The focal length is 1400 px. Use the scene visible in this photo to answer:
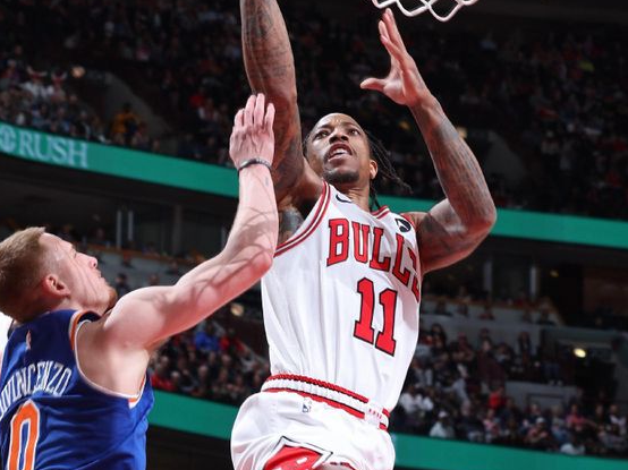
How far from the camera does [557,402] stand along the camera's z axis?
2884 centimetres

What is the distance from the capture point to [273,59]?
559 centimetres

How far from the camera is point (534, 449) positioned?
27.1m

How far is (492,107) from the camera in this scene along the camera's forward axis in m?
35.1

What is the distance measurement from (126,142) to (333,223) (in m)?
24.5

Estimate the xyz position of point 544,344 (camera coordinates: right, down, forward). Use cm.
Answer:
(511, 243, 3090)

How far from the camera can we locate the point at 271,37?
18.4ft

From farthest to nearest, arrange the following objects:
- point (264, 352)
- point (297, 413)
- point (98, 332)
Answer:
point (264, 352) > point (297, 413) > point (98, 332)

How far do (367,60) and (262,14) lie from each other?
99.1 feet

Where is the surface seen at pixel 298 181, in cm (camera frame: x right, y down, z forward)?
(-6, -22, 589)

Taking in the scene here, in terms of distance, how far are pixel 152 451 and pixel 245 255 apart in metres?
24.3

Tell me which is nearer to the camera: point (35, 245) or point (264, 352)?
point (35, 245)

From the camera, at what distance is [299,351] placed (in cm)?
568

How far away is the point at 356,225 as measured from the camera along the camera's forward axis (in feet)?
19.5

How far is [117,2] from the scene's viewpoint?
110 feet

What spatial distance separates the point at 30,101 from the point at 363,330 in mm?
23946

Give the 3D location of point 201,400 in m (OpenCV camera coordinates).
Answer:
(-2.01, 2.94, 24.74)

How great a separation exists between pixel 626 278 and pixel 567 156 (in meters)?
3.62

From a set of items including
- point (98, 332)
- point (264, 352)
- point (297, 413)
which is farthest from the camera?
point (264, 352)

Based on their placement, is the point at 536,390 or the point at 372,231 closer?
the point at 372,231

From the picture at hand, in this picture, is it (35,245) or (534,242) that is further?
(534,242)

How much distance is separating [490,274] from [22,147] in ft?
39.8

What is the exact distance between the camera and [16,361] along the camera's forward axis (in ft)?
14.5
